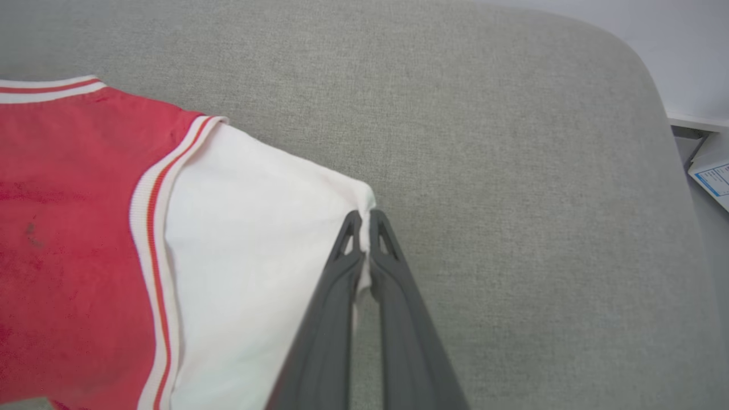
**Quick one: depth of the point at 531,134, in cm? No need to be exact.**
20 cm

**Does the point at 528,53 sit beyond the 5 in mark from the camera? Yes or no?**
yes

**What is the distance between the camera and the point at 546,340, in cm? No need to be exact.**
16 cm

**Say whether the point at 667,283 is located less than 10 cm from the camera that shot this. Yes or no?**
no

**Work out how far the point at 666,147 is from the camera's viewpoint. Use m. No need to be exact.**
0.22 m

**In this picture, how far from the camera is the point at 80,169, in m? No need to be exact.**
0.15 m

